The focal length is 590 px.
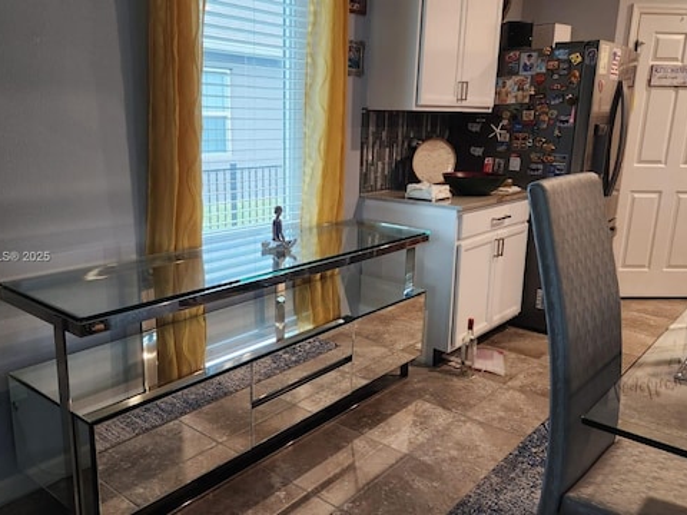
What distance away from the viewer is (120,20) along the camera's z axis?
6.75 ft

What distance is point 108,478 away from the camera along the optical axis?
1688 millimetres

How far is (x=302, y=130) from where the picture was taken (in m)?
2.89

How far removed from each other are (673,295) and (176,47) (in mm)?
4191

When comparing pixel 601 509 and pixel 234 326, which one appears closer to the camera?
pixel 601 509

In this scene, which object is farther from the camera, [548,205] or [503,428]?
[503,428]

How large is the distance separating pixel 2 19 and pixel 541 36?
309 cm

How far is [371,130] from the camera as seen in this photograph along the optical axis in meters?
3.35

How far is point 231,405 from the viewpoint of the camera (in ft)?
6.72

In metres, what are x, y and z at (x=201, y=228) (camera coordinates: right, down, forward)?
(-0.57, -0.12, 2.37)

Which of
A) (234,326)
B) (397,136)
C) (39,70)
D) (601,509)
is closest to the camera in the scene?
(601,509)

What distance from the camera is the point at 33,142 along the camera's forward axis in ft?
6.24

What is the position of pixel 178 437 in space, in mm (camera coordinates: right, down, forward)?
(-533, 579, 1897)

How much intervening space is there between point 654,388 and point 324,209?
180cm

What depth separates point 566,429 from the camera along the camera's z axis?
1.39 m

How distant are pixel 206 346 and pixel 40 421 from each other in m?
0.60

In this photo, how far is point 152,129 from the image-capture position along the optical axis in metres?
2.15

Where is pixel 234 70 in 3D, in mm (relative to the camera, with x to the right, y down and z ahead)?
(-479, -815, 2578)

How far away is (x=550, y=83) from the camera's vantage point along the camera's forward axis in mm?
3509

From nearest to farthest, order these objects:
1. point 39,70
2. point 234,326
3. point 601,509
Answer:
point 601,509 < point 39,70 < point 234,326

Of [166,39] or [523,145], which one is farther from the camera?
[523,145]

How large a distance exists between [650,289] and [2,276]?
4436 millimetres

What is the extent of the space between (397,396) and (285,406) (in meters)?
0.76
